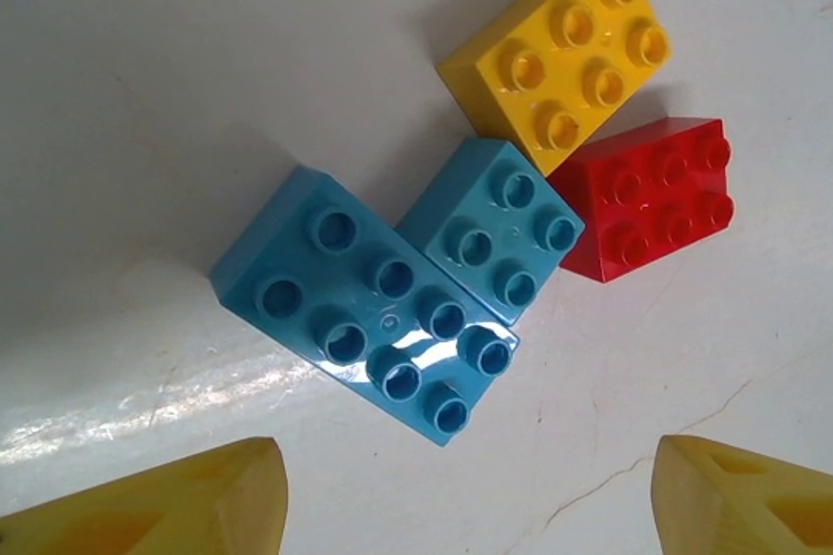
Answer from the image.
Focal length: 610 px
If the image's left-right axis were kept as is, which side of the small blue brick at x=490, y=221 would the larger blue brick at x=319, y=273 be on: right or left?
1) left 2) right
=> 1)
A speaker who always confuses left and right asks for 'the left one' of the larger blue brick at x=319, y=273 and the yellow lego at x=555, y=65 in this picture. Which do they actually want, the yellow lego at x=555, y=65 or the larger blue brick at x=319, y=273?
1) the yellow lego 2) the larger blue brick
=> 1)
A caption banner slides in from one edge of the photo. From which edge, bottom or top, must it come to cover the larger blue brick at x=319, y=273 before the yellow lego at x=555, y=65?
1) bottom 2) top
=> 1)
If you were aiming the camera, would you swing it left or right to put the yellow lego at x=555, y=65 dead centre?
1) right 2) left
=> 1)
